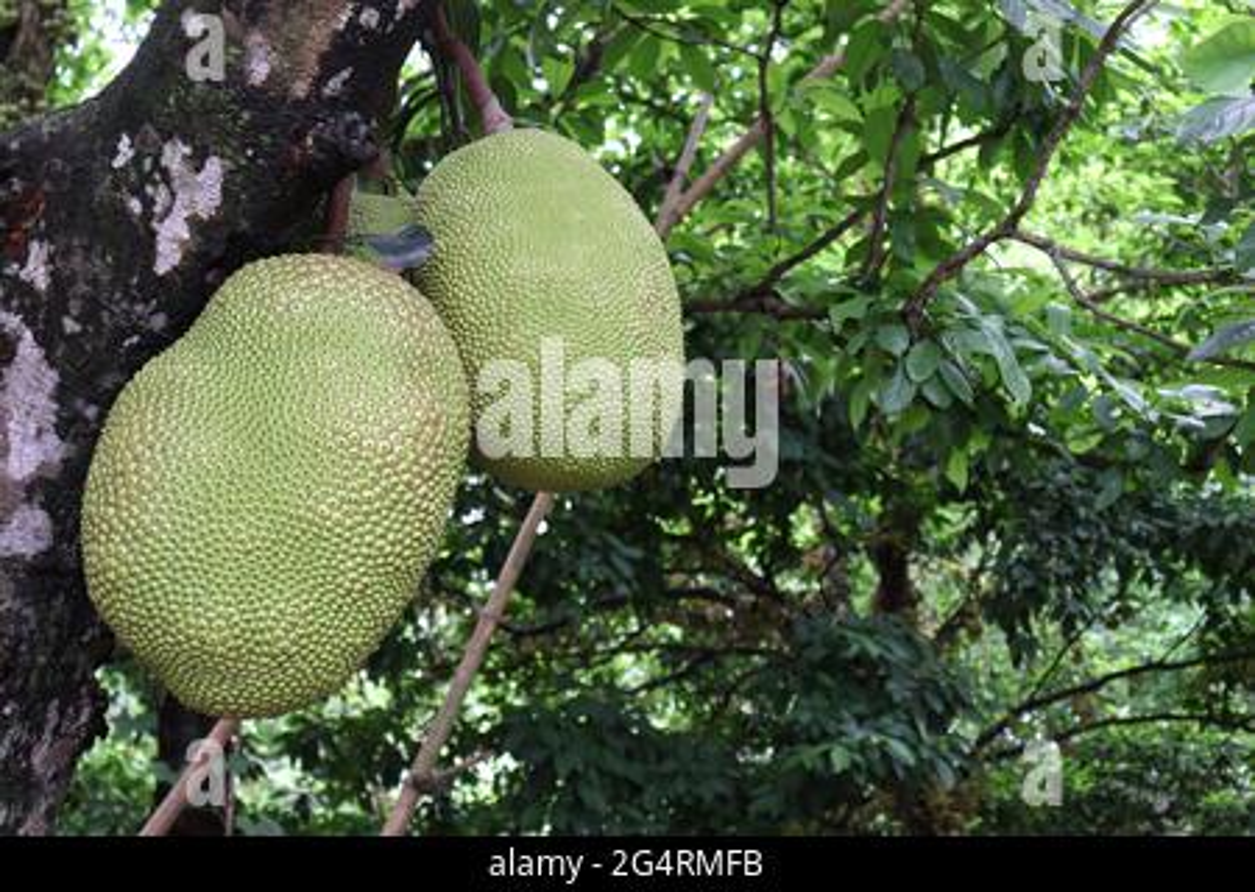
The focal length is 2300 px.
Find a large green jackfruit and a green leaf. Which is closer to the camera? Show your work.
Large green jackfruit: at (274, 486), depth ≈ 186.4 cm
Green leaf: at (1008, 363), depth ≈ 271.1 cm
Comparison: 186.4 < 271.1
Closer to the camera: large green jackfruit
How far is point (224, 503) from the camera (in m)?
1.857
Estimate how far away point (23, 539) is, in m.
1.857
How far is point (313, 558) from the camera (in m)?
1.870
